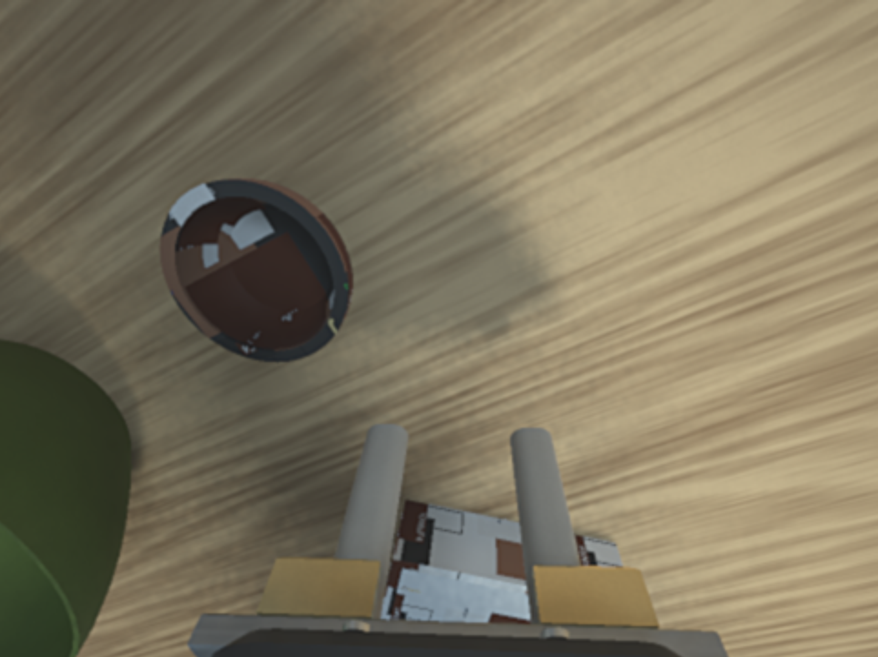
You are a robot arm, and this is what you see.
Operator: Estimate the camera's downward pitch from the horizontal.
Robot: 64 deg
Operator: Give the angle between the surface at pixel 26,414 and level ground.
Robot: 65 deg
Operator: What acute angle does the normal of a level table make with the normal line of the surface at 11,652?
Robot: 73 deg
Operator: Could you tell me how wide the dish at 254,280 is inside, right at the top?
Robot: 0.052 meters
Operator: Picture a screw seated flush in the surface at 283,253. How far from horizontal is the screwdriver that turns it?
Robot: 90 deg
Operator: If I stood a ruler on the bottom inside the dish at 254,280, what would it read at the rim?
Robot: 0.020 meters
